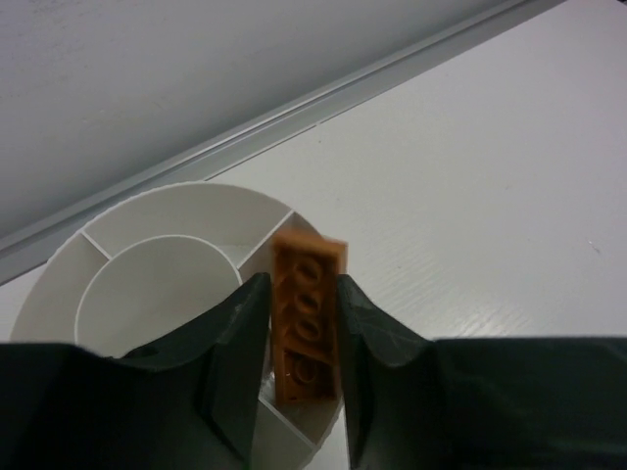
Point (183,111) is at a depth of 33.3cm.
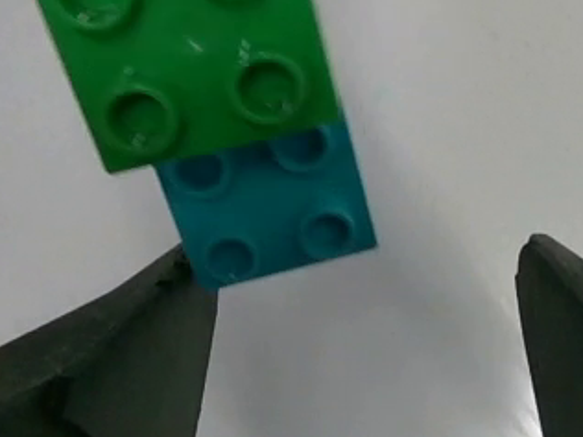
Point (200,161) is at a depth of 10.4cm.
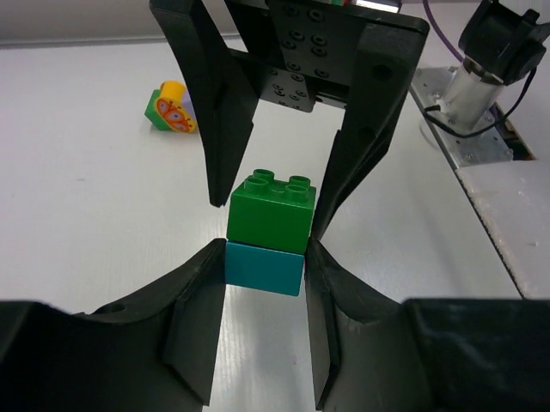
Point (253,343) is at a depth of 32.6cm.
